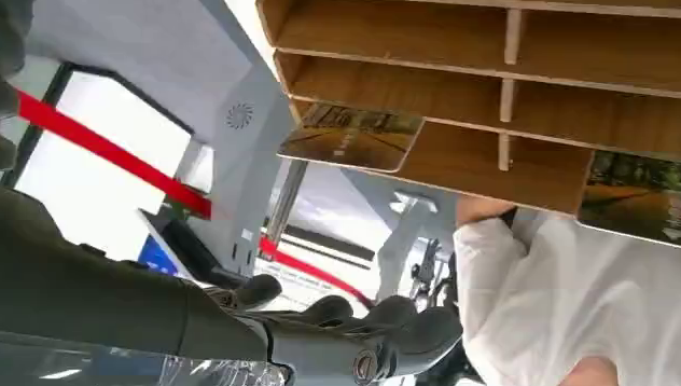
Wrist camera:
The surface at [328, 134] is how far from the camera? -> 202mm.
The surface at [337, 73] is how far from the camera? -> 221mm.
The surface at [541, 174] is how far from the camera? -> 205mm.
The surface at [373, 17] is how far from the camera? -> 196mm.
The surface at [95, 217] is how far from the camera? -> 3422mm.
The surface at [49, 82] is how far from the camera? -> 3362mm.
distance from camera to the surface at [401, 77]? -> 210mm.
What's the length of the vector from the surface at [401, 77] to the surface at [49, 82]? -> 3903mm.
